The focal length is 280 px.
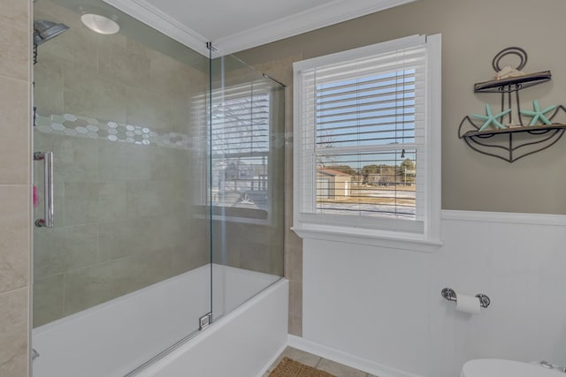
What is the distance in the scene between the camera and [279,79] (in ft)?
7.12

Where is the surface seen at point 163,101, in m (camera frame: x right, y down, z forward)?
(-0.89, -0.65, 2.11)

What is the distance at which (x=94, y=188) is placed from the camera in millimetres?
1730

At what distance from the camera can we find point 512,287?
1.49 metres

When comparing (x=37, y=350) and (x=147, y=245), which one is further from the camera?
(x=147, y=245)

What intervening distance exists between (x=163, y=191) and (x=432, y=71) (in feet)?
6.50

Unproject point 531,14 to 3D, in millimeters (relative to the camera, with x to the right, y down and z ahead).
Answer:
(1255, -881, 1431)

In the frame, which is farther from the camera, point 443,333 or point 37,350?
point 443,333

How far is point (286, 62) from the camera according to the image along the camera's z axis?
2143mm

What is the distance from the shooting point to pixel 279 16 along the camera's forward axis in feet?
6.74

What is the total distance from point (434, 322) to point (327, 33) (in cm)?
200

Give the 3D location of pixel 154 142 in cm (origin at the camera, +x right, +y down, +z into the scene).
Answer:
(-95, -34, 208)

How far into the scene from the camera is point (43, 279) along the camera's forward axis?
1510 millimetres

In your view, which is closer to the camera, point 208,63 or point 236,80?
point 236,80

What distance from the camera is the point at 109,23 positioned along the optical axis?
5.55ft

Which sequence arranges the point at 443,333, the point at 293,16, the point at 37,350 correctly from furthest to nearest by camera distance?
the point at 293,16
the point at 443,333
the point at 37,350

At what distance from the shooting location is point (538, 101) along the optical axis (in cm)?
141

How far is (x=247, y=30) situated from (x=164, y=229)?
67.0 inches

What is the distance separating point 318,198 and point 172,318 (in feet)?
4.28

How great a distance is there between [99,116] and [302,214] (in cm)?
146

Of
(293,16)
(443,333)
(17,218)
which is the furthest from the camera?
(293,16)

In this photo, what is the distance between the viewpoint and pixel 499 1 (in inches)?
58.9

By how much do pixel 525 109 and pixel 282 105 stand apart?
1441mm
